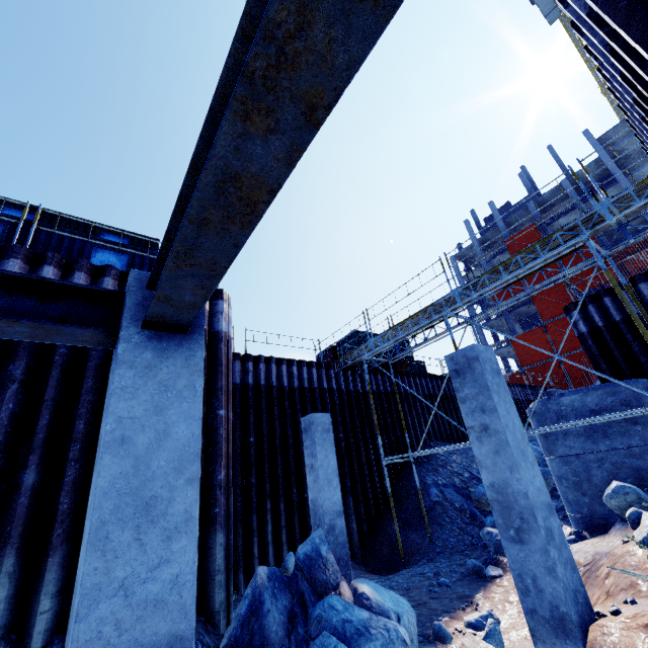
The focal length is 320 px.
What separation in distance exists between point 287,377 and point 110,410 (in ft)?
37.6

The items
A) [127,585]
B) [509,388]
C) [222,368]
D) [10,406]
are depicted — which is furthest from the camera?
[509,388]

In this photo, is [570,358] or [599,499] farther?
[570,358]

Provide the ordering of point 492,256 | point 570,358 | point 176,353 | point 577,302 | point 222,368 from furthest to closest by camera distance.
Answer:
point 492,256 → point 570,358 → point 577,302 → point 222,368 → point 176,353

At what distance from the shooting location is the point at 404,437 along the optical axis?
15.8 m

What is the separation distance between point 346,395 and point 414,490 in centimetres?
491

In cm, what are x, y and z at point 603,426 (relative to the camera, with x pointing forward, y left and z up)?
(850, -734, -270)

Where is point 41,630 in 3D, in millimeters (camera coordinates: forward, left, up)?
(4500, 3930, -4254)

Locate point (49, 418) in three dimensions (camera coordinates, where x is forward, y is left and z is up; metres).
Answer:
(5.52, 4.69, -1.61)

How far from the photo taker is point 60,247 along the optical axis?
915 cm

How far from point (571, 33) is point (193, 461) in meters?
70.6

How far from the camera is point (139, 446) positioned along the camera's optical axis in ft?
7.06

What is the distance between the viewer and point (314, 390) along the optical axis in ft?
45.6

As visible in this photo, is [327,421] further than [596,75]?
No

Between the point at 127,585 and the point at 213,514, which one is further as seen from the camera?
the point at 213,514

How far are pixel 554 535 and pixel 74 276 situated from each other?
30.9 ft

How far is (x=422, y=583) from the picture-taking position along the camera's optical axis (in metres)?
8.41

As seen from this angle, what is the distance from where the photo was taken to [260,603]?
175 inches

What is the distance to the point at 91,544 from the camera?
1.82 m

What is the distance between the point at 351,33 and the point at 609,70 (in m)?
5.41

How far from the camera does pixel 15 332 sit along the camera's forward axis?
229cm

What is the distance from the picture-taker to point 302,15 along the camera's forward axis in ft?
3.12

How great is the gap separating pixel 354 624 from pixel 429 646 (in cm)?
232
